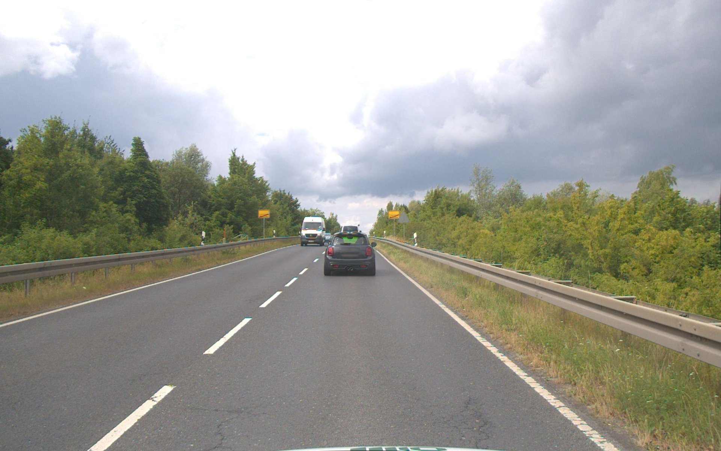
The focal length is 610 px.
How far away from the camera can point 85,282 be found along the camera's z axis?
50.1 ft

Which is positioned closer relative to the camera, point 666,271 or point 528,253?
point 666,271

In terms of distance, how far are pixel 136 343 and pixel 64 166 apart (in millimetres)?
15373

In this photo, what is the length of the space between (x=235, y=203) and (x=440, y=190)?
19.8 m

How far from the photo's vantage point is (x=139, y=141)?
31266mm

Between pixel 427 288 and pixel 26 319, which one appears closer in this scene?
pixel 26 319

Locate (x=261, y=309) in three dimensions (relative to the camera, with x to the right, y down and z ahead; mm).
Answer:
(-1997, 1587, 11556)

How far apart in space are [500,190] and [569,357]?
45832 millimetres

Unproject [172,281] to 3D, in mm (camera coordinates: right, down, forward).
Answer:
(-5622, 1652, 17617)

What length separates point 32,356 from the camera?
719cm

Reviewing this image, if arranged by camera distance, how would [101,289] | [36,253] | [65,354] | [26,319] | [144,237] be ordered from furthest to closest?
[144,237], [36,253], [101,289], [26,319], [65,354]

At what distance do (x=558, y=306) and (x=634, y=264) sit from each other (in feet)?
7.50

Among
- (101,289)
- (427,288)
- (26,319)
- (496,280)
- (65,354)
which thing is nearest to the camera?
(65,354)

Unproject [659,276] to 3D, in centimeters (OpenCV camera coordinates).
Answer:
(536, 96, 1110)

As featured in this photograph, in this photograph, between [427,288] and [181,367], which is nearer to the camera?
[181,367]

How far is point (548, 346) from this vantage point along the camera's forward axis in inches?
284

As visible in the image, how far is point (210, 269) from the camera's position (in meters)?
22.6

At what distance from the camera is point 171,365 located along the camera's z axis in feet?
22.2

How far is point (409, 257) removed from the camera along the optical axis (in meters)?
28.3

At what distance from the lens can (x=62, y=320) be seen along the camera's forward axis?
396 inches

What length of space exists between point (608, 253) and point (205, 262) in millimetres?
17214

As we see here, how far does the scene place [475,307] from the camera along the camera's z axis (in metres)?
11.2

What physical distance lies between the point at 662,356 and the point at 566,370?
922 millimetres
